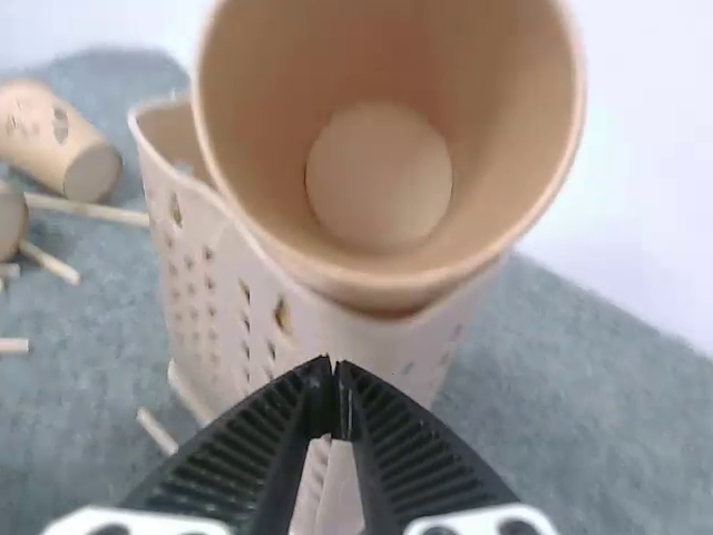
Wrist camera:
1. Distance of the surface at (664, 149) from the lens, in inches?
13.2in
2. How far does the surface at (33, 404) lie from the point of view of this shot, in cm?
29.6cm
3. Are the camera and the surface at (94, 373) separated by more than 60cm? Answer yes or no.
no
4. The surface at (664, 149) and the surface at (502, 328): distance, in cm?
15.9cm
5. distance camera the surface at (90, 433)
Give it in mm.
287mm
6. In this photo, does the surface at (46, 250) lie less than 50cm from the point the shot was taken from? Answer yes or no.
yes
